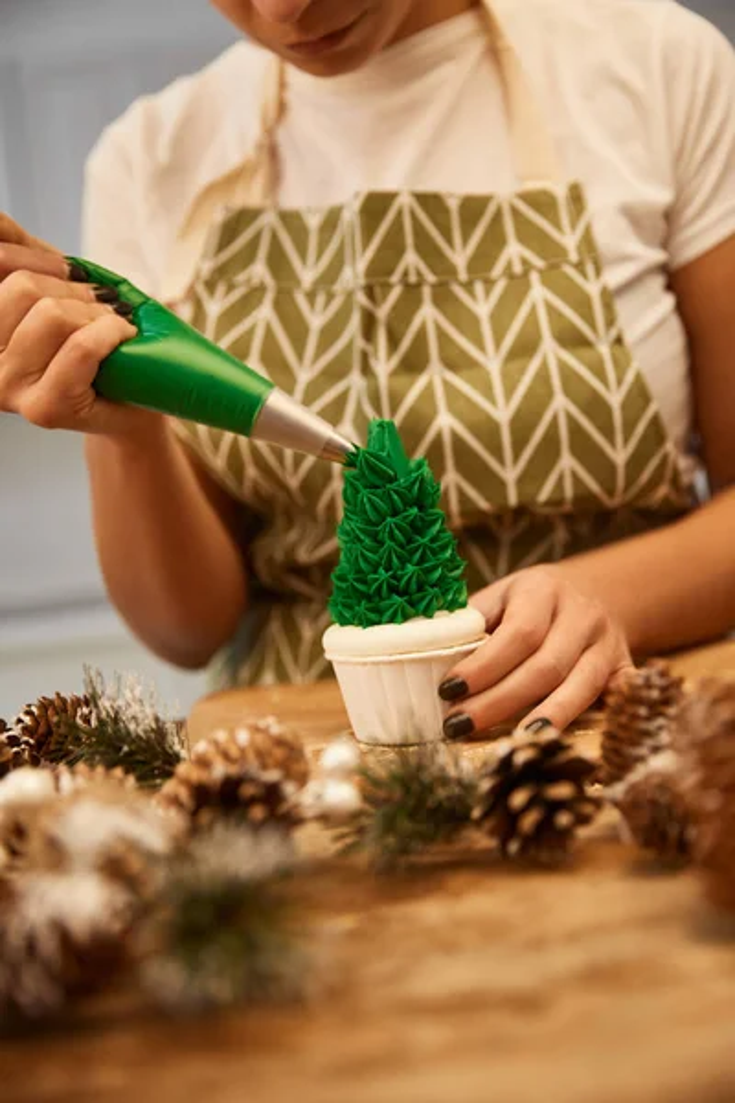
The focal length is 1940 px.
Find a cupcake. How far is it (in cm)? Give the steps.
Location: (397, 598)
Opposite edges: (390, 421), (401, 741)
Apparent size = √((401 - 390)² + (741 - 421)²) = 320 px
Real size ≈ 13.7 cm
Distance from the camera = focal length · real size / apparent size = 1940 · 13.7 / 320 = 83.1 cm
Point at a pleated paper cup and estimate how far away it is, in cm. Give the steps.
Location: (399, 677)
Opposite edges: (350, 716), (480, 616)
Apparent size = √((480 - 350)² + (716 - 616)²) = 164 px
Real size ≈ 7.0 cm
Distance from the camera = focal length · real size / apparent size = 1940 · 7.0 / 164 = 82.8 cm
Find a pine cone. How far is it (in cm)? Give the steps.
Location: (241, 776)
Opposite edges: (160, 796), (307, 761)
Apparent size = √((307 - 160)² + (796 - 761)²) = 151 px
Real size ≈ 5.2 cm
Distance from the camera = focal length · real size / apparent size = 1940 · 5.2 / 151 = 66.8 cm
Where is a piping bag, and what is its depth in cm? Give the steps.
Location: (203, 379)
Opposite edges: (67, 258), (346, 460)
Apparent size = √((346 - 67)² + (460 - 258)²) = 344 px
Real size ≈ 14.7 cm
Distance from the camera = focal length · real size / apparent size = 1940 · 14.7 / 344 = 82.9 cm
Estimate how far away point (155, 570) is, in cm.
109.7
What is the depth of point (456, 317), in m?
1.08
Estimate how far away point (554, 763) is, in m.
0.66
